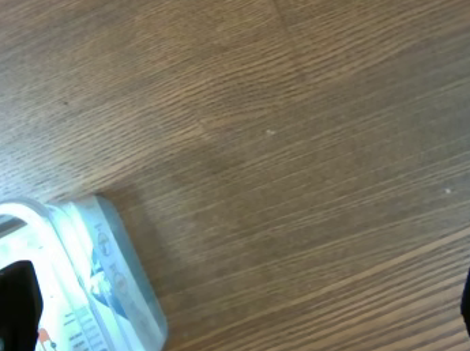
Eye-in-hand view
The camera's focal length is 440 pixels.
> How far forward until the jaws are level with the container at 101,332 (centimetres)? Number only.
10.5
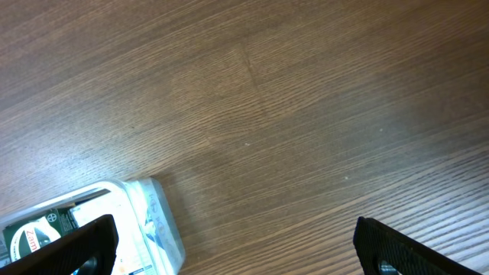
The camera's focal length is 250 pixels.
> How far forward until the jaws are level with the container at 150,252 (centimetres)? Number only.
10.7
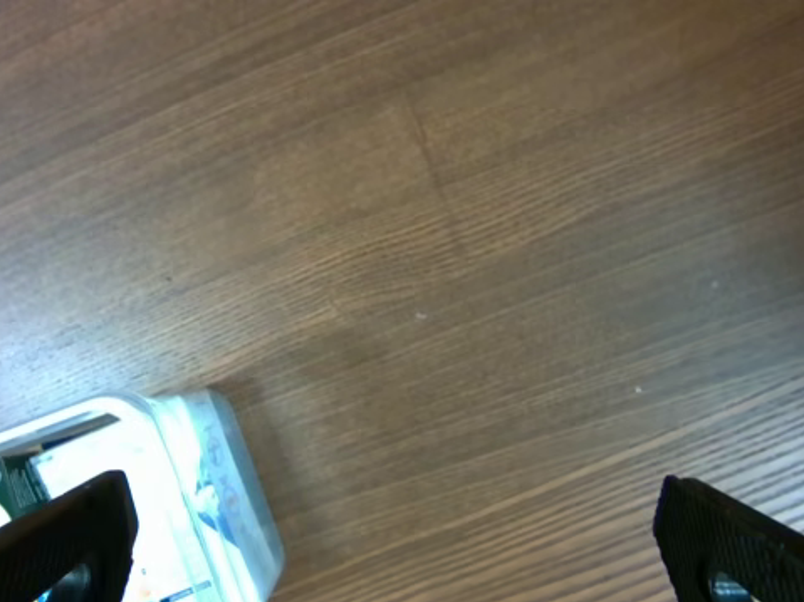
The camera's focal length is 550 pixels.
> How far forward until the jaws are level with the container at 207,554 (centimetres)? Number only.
10.7
